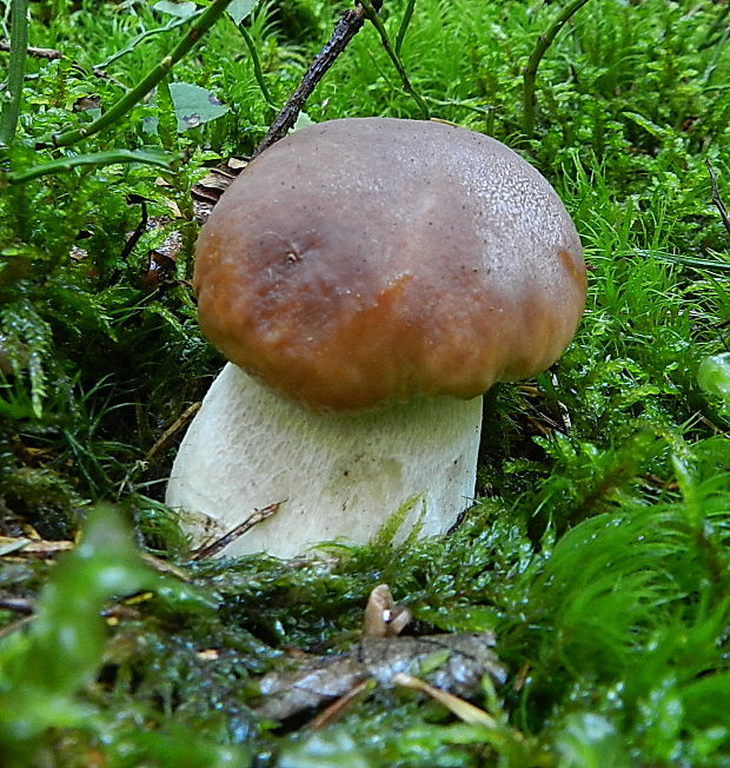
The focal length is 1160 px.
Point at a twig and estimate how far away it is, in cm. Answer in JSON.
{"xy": [236, 531], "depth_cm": 22.8}
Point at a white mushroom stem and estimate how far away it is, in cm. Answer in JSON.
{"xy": [322, 467], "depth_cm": 23.0}
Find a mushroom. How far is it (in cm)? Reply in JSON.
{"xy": [367, 330], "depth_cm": 20.4}
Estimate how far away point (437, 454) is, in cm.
23.5
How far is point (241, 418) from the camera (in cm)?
23.4
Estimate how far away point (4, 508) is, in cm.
21.1
